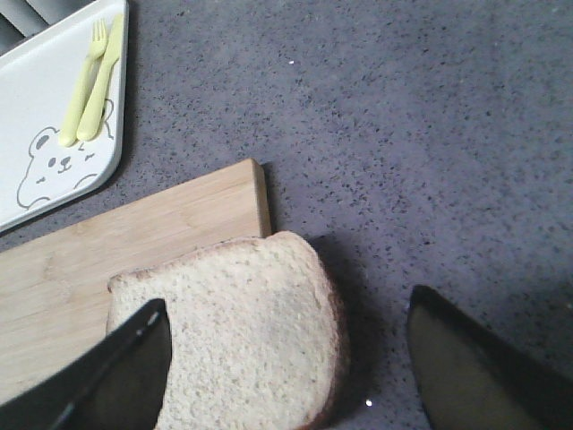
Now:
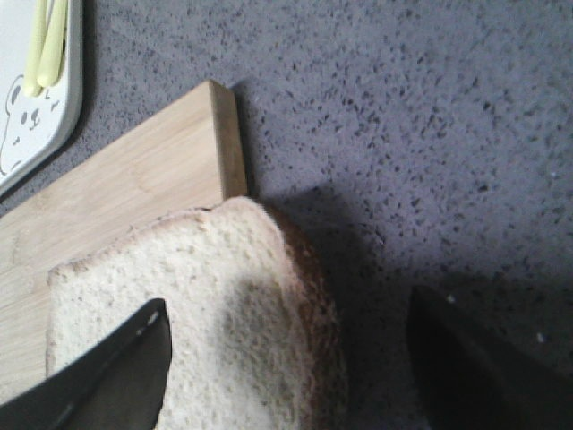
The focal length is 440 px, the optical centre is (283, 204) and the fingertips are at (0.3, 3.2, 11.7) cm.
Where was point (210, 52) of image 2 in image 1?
[244, 140]
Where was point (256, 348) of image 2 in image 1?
[297, 321]
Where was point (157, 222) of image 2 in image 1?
[220, 244]
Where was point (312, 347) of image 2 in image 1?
[336, 318]
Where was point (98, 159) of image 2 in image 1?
[147, 202]
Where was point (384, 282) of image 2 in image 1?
[368, 295]
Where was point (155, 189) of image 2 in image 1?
[202, 226]
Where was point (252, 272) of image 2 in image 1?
[295, 276]
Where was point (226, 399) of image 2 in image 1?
[274, 354]
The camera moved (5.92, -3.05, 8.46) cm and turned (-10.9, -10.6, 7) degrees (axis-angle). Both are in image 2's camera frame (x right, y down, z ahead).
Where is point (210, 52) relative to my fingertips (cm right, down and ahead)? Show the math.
Same point in image 1: (244, 140)
Lens distortion: small
Corrected for the turn = (244, 140) rotated by (10.9, 10.6, -7) degrees = (313, 52)
Shift in x = 313 - 210 = 103 px
Pixels from centre = 313 - 283 = 30 px
Depth = (focal length * move right - pixels from centre * move ahead) / shift = (440 * 5.92 - 30 * 8.46) / 103 = (2604.8 - 253.8) / 103 = 2351 / 103 = 22.8 cm
Right of the camera = (x - centre x) * depth / focal length = (210 - 283) * 22.8 / 440 = -3.8 cm
Down from the camera = (y - centre y) * depth / focal length = (52 - 204) * 22.8 / 440 = -7.9 cm
Offset = (right, down, depth) - fingertips = (-3.8, -7.9, 22.8) - (0.3, 3.2, 11.7) = (-4.1, -11.1, 11.1) cm
Is that point where the fingertips would close? no
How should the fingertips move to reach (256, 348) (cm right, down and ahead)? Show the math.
Same point in image 1: (297, 321)
Lens distortion: small
Corrected for the turn = (297, 321) rotated by (10.9, 10.6, -7) degrees = (387, 229)
Shift in x = 387 - 256 = 131 px
Pixels from centre = 387 - 283 = 104 px
Depth = (focal length * move right - pixels from centre * move ahead) / shift = (440 * 5.92 - 104 * 8.46) / 131 = (2604.8 - 879.84) / 131 = 1724.96 / 131 = 13.2 cm
Right of the camera = (x - centre x) * depth / focal length = (256 - 283) * 13.2 / 440 = -0.8 cm
Down from the camera = (y - centre y) * depth / focal length = (348 - 204) * 13.2 / 440 = 4.3 cm
Offset = (right, down, depth) - fingertips = (-0.8, 4.3, 13.2) - (0.3, 3.2, 11.7) = (-1.1, 1.1, 1.5) cm
Is that point where the fingertips would close? maybe
